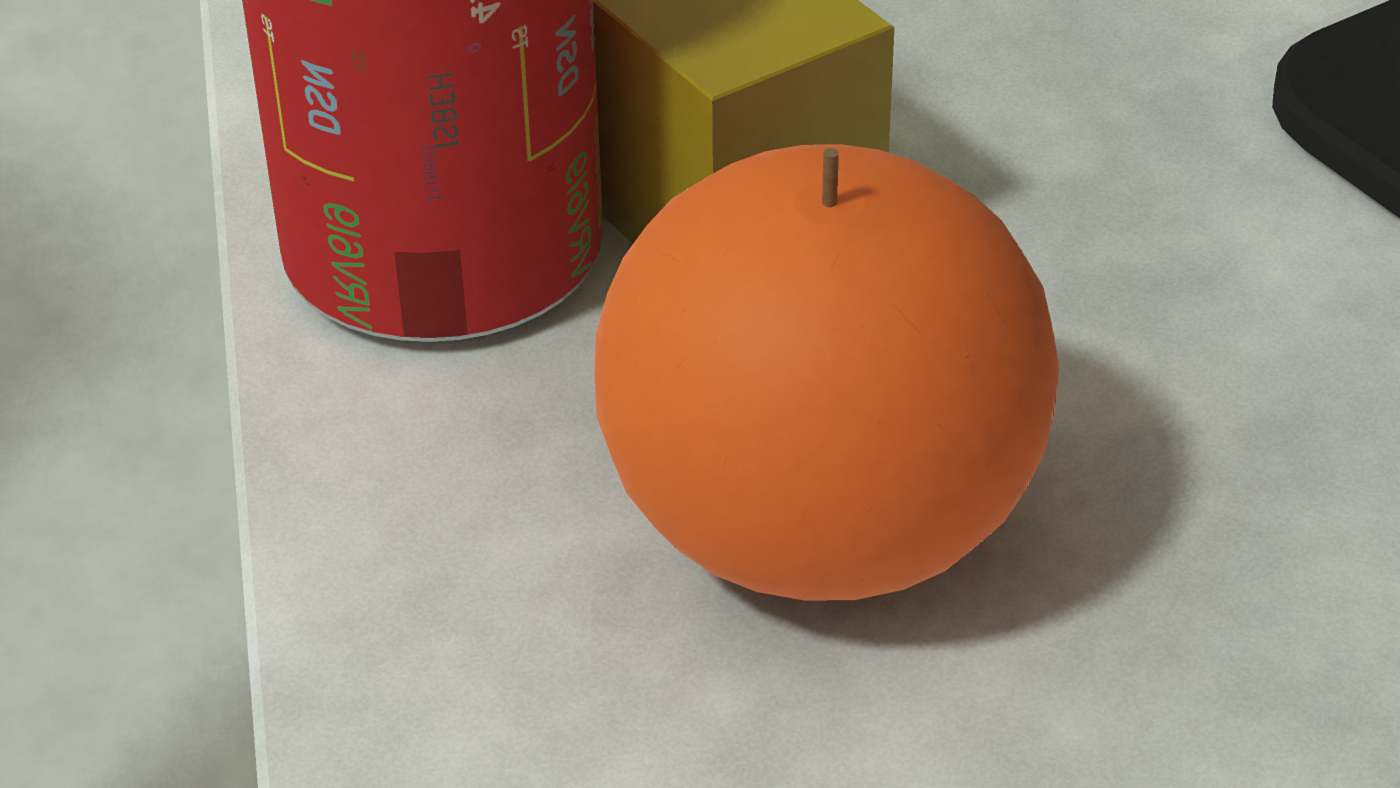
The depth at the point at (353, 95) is 18.6 inches.
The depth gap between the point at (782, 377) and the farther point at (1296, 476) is 2.8 inches.
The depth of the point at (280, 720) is 17.4 inches.
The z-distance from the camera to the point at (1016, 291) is 16.9 inches.
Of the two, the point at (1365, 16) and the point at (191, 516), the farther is the point at (191, 516).
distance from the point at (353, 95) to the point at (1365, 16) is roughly 9.4 inches
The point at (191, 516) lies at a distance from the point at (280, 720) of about 37.1 inches.
